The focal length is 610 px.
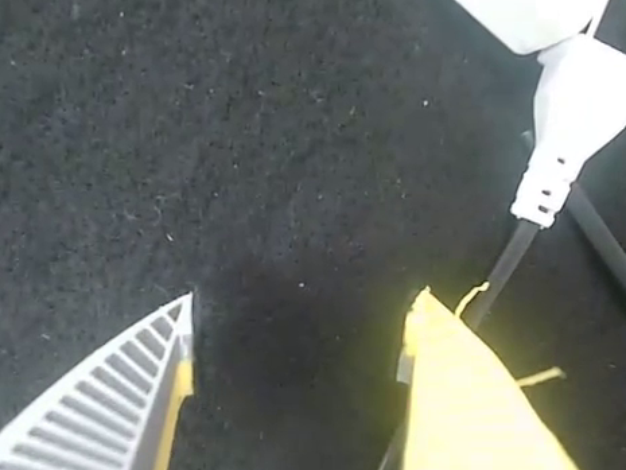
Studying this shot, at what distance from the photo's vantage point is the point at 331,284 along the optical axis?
14.2cm

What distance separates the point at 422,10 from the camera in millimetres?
138

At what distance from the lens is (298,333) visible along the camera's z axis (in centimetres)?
14.2

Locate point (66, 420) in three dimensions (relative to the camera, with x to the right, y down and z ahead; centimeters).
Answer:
(-3.6, 2.7, 8.8)

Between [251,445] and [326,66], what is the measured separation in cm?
8.8

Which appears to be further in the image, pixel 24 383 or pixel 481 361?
pixel 24 383

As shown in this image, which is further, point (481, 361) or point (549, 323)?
point (549, 323)

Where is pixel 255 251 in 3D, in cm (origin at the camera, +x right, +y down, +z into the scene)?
(-1.3, 0.4, 13.9)

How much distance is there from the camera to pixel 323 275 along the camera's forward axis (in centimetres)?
14.2

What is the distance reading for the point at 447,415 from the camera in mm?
95

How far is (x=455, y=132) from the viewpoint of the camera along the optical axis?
0.142 m

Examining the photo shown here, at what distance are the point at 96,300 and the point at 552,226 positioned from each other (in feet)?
0.348

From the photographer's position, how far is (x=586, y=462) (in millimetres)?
155

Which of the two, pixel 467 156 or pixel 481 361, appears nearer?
pixel 481 361

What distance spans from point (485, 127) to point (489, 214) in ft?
0.066

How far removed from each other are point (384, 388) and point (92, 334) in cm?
6.9

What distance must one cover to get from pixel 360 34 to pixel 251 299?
0.211ft

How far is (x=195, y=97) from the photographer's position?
0.133m

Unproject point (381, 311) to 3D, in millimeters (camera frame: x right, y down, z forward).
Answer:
(16, 18, 144)

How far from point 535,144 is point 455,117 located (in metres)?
0.018

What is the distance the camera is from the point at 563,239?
14.8 centimetres
